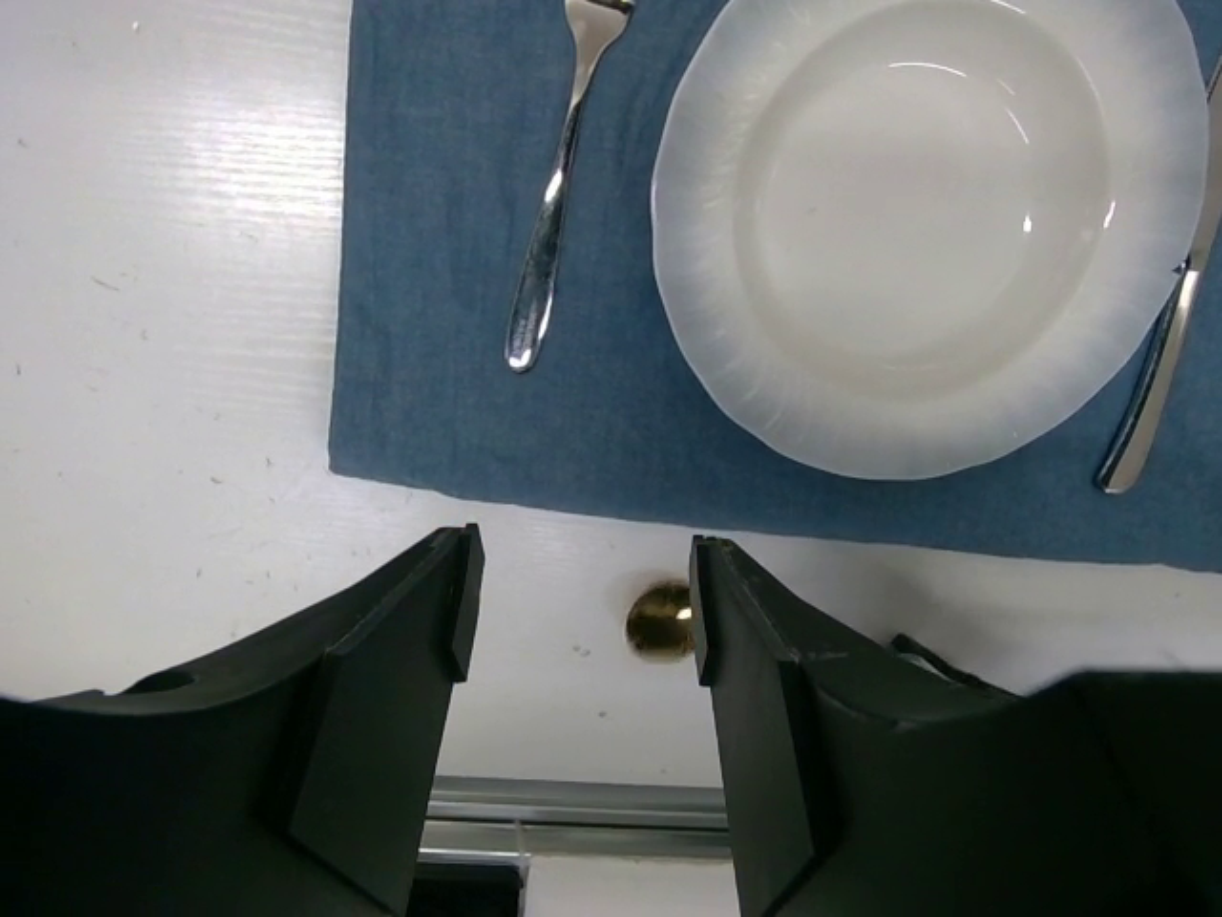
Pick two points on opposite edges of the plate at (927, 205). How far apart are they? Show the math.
Real span ≈ 20.5 cm
Edges: (655, 239), (1190, 239)
Span in the image = 1190 − 655 = 535 px
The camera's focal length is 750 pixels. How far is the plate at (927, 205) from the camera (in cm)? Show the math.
Distance = focal length × real span / span in the image = 750 × 20.5 / 535 = 28.7 cm
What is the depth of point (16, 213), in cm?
29.6
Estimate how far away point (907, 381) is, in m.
0.32
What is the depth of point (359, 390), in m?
0.32
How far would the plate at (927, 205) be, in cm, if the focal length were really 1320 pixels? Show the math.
Distance = focal length × real span / span in the image = 1320 × 20.5 / 535 = 50.6 cm
